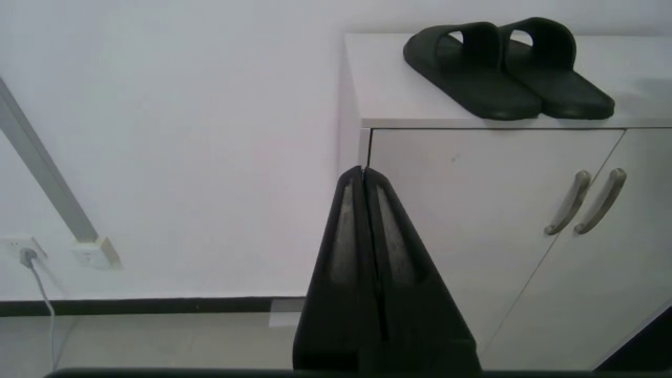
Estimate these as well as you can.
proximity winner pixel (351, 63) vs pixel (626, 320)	pixel (351, 63)
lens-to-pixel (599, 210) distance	12.4 inches
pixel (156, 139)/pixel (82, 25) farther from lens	pixel (156, 139)
